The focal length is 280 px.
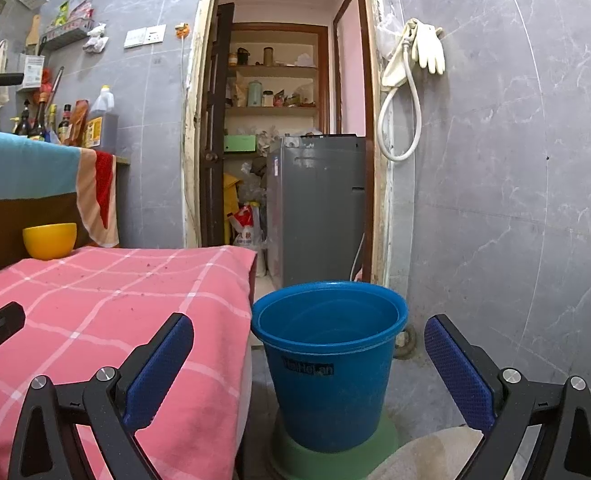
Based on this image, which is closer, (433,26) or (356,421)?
(356,421)

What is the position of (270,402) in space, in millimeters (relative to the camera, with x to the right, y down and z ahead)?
(-80, 498, 744)

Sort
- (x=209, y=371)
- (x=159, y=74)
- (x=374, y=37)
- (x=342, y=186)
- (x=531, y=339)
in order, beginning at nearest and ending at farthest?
1. (x=209, y=371)
2. (x=531, y=339)
3. (x=159, y=74)
4. (x=374, y=37)
5. (x=342, y=186)

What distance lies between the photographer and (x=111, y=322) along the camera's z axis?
0.755 feet

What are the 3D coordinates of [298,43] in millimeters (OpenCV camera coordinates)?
(12, -1774, 2060)

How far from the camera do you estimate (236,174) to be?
1.893 meters

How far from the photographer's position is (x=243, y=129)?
2.111m

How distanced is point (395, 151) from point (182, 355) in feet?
3.410

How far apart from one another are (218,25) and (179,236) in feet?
5.226

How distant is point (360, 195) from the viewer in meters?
1.390

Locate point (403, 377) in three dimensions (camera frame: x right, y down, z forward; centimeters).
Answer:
(36.6, 47.8, 82.3)

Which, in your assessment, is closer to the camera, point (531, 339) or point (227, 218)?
point (531, 339)

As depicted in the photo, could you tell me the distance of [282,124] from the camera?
216.6 cm

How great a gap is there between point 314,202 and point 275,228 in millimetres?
288

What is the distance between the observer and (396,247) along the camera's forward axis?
1041mm

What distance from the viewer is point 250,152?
1.982 m

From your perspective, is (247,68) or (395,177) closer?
(395,177)

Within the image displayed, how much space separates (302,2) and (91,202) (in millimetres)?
2378

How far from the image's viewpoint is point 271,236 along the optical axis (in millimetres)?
1646

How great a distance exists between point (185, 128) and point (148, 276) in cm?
67.1

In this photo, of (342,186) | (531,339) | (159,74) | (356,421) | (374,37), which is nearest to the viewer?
(356,421)

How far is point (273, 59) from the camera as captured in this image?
1.983 m

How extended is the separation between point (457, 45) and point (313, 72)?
1725 mm
